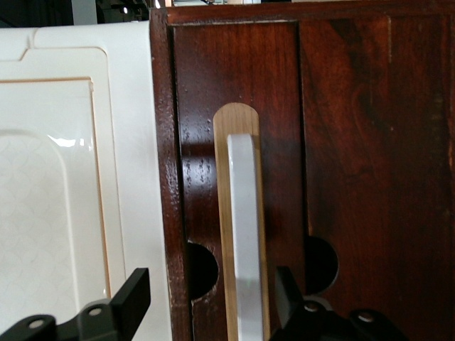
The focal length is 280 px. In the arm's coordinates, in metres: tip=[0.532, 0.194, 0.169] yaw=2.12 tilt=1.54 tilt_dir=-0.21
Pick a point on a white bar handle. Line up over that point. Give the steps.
White bar handle: at (246, 234)
Where the gripper would land: (264, 259)
Gap right in the image ≈ -0.007 m
Gap up in the image ≈ 0.023 m
Image right, in the arm's axes = (cos(yaw), sin(yaw)) = (cos(2.12), sin(2.12)) = (-0.522, 0.853)
Image up, in the arm's axes = (-sin(yaw), cos(yaw)) = (-0.853, -0.522)
Move = gap right · image right + gap up · image up = -0.007 · (-0.522, 0.853) + 0.023 · (-0.853, -0.522) = (-0.016, -0.018) m
Goal = tip + move = (0.532, 0.194) + (-0.016, -0.018) = (0.516, 0.176) m
Distance to move = √((-0.016)² + (-0.018)²) = 0.024 m
Lined up already (within 0.02 m)? 0.024 ≥ 0.02, so no
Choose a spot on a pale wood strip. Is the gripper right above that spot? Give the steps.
Pale wood strip: at (239, 120)
Where the gripper would land: (264, 259)
Gap right in the image ≈ -0.074 m
Gap up in the image ≈ 0.043 m
Image right, in the arm's axes = (cos(yaw), sin(yaw)) = (cos(2.12), sin(2.12)) = (-0.522, 0.853)
Image up, in the arm's axes = (-sin(yaw), cos(yaw)) = (-0.853, -0.522)
Move = gap right · image right + gap up · image up = -0.074 · (-0.522, 0.853) + 0.043 · (-0.853, -0.522) = (0.002, -0.086) m
Goal = tip + move = (0.532, 0.194) + (0.002, -0.086) = (0.534, 0.108) m
Distance to move = √(0.002² + (-0.086)²) = 0.086 m
Lined up (within 0.02 m)? 0.086 ≥ 0.02, so no
